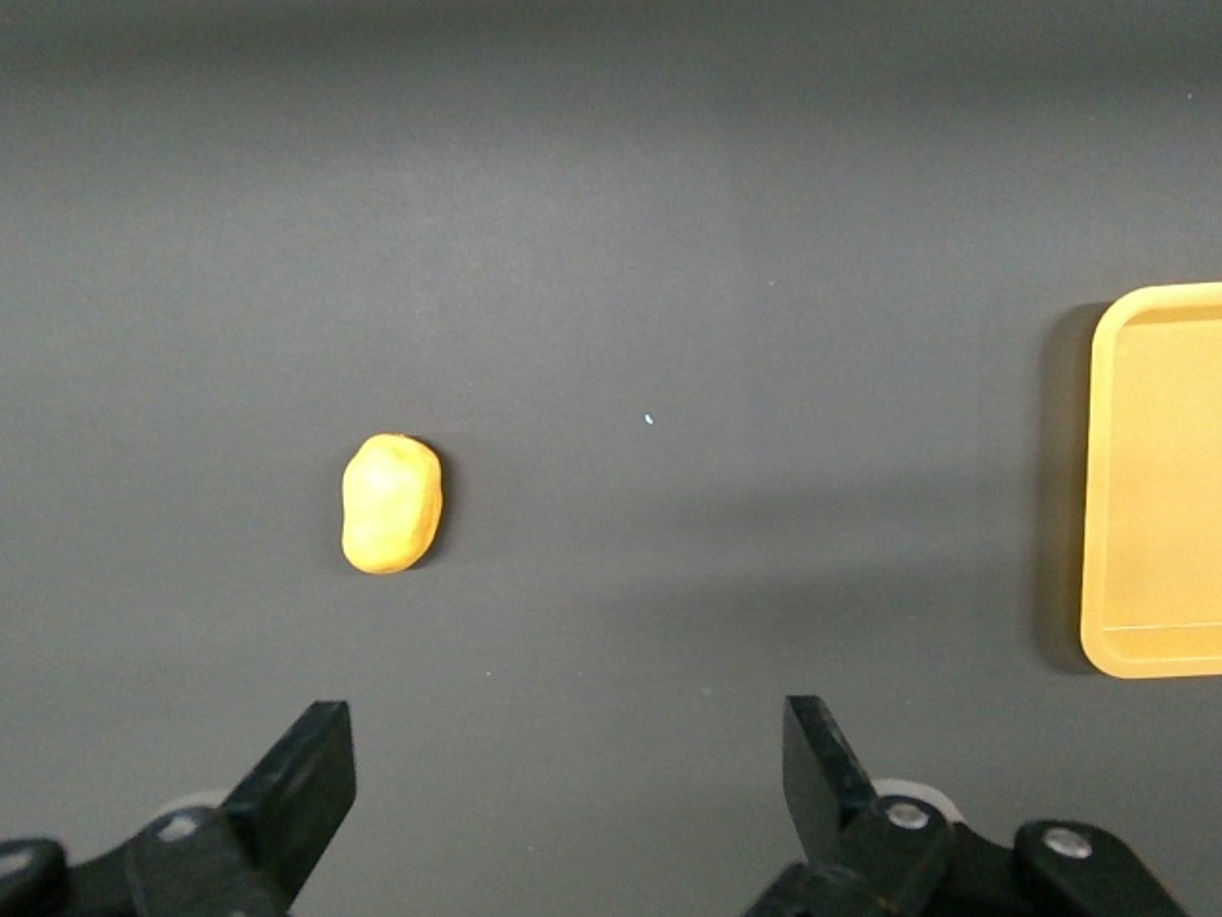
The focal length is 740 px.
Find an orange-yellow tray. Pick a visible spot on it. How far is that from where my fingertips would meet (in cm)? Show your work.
Where the fingertips would meet: at (570, 746), depth ≈ 16.4 cm
Orange-yellow tray: at (1152, 562), depth ≈ 51.3 cm
Ahead = object depth − fingertip depth = 51.3 − 16.4 = 34.9 cm
Right of the fingertips ≈ 38.5 cm
Down from the fingertips ≈ 0.5 cm
Distance = √(ahead² + right² + down²) = √(34.9² + 38.5² + 0.5²) = 52.0 cm
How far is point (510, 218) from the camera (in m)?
0.491
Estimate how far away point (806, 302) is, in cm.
49.6
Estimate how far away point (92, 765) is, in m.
0.558
